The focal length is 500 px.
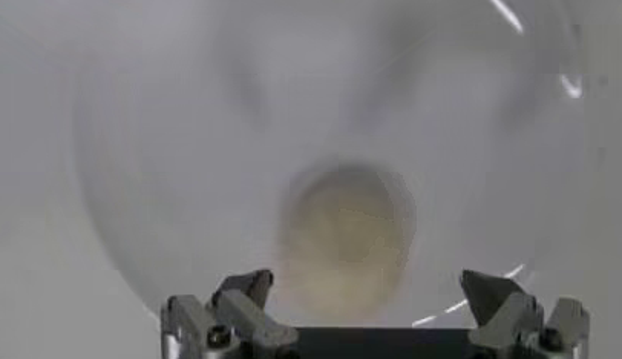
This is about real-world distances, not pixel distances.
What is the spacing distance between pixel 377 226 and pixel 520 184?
96 mm

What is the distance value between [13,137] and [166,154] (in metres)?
0.090

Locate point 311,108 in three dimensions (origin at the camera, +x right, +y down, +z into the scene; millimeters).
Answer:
(1, -44, 307)

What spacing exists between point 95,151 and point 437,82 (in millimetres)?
211

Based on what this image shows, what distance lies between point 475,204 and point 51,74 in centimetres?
27.1

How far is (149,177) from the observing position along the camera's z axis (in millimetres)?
309

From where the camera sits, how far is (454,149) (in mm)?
312

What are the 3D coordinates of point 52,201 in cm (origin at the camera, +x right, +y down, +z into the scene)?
(-15.4, 1.3, 31.1)

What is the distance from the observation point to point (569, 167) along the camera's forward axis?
31.4 cm

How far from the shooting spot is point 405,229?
31.4 centimetres

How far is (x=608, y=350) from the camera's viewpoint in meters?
0.336

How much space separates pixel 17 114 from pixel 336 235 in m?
0.203

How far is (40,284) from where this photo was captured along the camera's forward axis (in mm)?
315

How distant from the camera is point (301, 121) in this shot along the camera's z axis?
308 mm

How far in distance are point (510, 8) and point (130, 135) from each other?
24.1 centimetres

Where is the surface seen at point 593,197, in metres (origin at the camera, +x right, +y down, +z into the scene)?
(0.186, 0.012, 0.318)

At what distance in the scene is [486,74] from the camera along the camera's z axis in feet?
1.001

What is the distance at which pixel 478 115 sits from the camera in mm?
310
